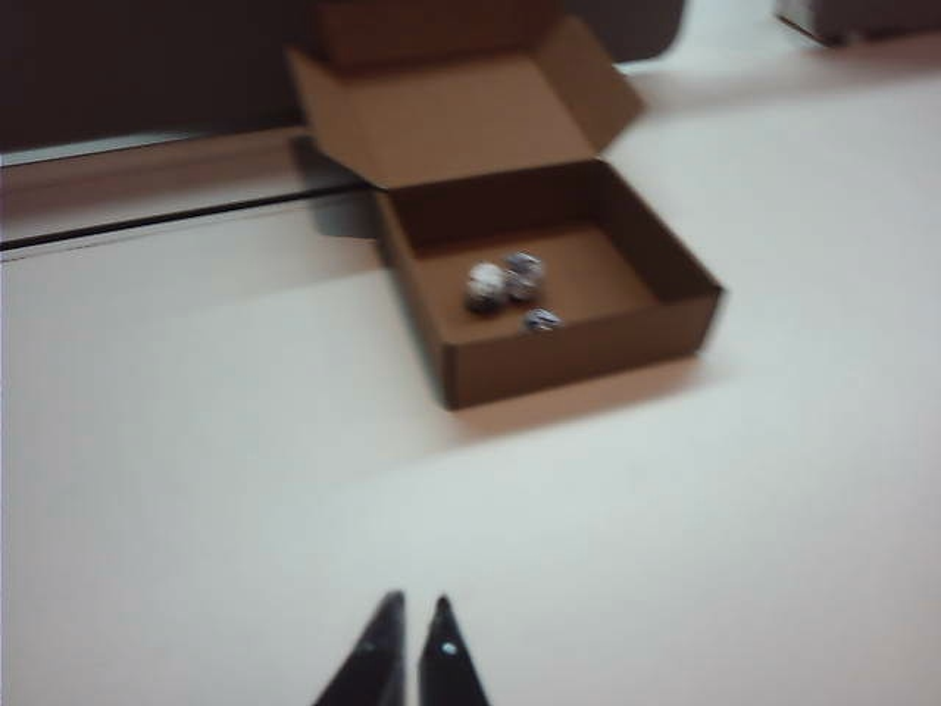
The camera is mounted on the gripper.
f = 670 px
the box at pixel (647, 328) side relative to gripper (left/right)	right
end effector to the box at pixel (647, 328) axial (millimeters)	350
